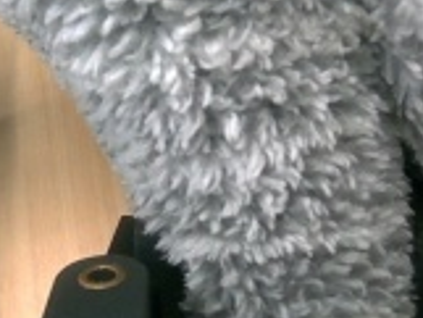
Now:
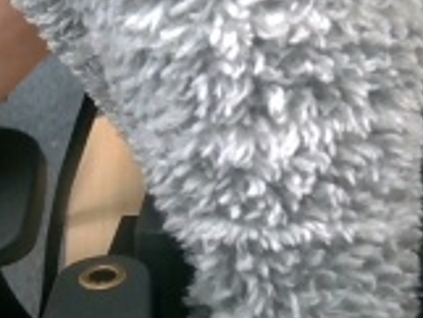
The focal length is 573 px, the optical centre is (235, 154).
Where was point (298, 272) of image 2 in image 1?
moved
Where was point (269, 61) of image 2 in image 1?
moved
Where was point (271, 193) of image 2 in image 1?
moved
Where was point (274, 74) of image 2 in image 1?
moved
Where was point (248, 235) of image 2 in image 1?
moved
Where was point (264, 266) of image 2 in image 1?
moved
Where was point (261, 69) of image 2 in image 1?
moved
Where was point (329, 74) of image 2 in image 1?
moved
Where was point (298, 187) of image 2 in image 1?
moved
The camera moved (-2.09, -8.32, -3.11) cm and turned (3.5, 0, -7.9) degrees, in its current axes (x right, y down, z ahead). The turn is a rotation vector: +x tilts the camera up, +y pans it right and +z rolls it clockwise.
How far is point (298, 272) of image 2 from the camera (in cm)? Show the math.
Match in image 1: it moved, so can't triangulate
Estimated depth ≈ 7.2 cm
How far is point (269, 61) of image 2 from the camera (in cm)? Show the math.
Match in image 1: it moved, so can't triangulate
Estimated depth ≈ 6.6 cm
